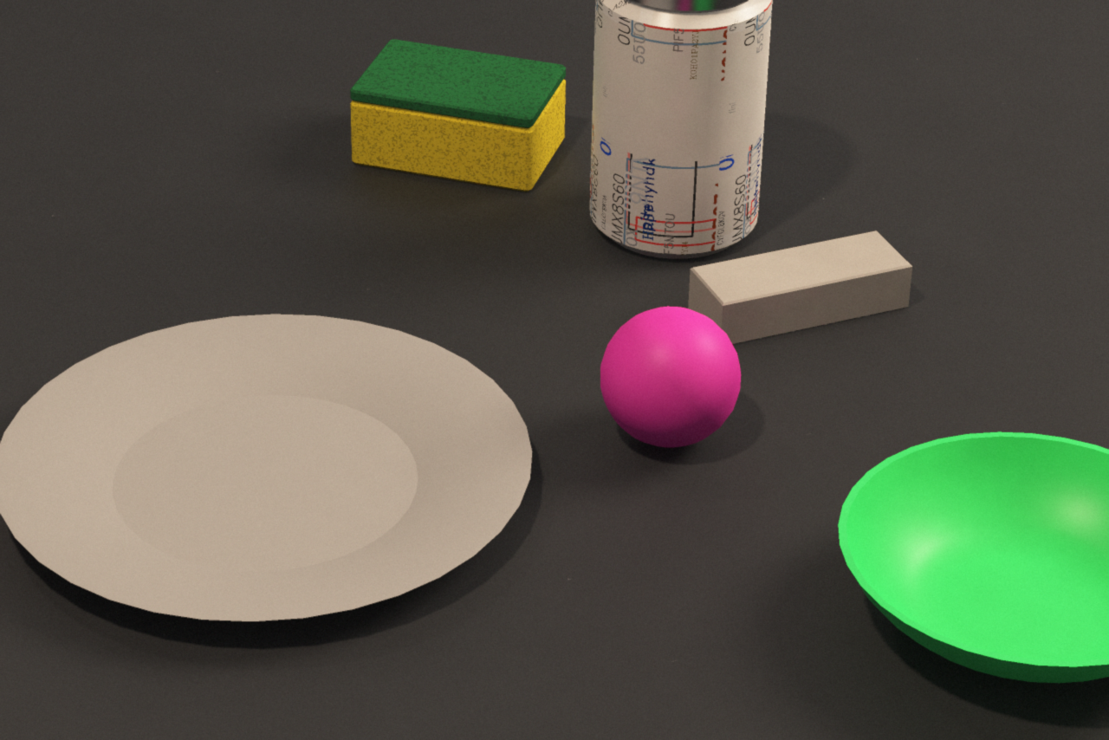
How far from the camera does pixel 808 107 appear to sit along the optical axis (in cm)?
137.3

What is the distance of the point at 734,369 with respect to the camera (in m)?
1.10

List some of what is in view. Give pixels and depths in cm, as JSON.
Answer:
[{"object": "sponge", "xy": [458, 114], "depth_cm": 128.1}, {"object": "ball", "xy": [670, 377], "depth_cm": 108.3}]

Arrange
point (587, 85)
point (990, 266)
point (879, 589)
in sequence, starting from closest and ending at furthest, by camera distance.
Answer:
point (879, 589)
point (990, 266)
point (587, 85)

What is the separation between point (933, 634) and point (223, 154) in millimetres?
498

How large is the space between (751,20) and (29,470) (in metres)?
0.36

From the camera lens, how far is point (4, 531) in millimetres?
1064

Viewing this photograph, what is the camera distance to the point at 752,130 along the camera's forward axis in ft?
4.01

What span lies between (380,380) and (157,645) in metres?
0.18

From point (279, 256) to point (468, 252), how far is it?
85 millimetres

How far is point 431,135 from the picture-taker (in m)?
1.29

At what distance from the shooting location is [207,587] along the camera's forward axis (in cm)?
101.9

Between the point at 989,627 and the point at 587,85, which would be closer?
the point at 989,627

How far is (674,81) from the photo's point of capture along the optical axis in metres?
1.19

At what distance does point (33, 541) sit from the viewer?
103.4 cm

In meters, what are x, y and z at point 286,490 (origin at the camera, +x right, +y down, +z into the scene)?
(-0.105, 0.047, 1.083)

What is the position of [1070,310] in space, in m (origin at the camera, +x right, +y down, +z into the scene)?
(0.227, -0.026, 1.215)

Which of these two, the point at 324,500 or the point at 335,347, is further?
the point at 335,347
